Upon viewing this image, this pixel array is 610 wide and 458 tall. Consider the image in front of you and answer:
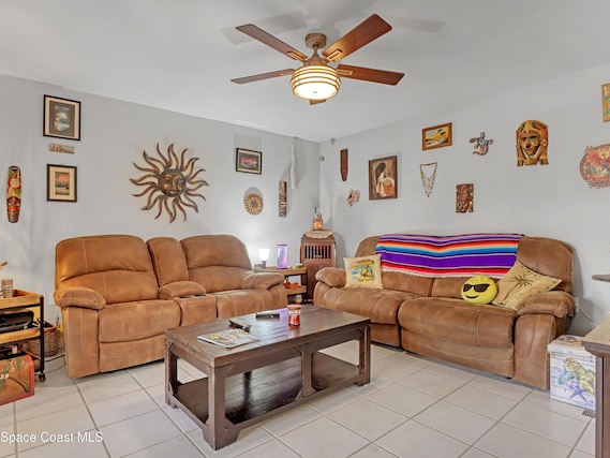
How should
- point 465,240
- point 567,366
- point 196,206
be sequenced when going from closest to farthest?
point 567,366
point 465,240
point 196,206

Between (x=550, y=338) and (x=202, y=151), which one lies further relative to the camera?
(x=202, y=151)

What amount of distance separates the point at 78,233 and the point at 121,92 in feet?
4.71

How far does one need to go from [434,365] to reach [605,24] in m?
2.69

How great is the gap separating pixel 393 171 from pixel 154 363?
3421 mm

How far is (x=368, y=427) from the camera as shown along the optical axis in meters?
2.08

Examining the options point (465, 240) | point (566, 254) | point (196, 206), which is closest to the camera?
point (566, 254)

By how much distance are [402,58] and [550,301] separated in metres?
2.09

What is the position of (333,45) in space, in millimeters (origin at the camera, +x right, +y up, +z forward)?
(167, 1060, 2114)

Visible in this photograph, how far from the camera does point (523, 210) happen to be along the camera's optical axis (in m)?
3.53

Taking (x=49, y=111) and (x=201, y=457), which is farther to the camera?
(x=49, y=111)

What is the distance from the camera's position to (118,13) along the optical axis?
7.36ft

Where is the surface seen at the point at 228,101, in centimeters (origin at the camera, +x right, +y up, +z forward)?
(-80, 133, 380)

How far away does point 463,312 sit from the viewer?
288cm

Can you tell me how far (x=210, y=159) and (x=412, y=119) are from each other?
2.50m

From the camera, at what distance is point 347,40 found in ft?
6.68

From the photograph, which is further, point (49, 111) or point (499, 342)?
point (49, 111)

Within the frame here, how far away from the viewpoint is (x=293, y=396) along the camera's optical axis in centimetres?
221

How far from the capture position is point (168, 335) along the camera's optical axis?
225cm

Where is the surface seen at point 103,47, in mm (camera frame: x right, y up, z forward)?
(-1481, 1330, 2662)

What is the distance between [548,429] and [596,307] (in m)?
1.55

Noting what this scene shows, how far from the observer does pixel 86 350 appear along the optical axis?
8.75ft

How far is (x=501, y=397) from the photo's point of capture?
2.46m
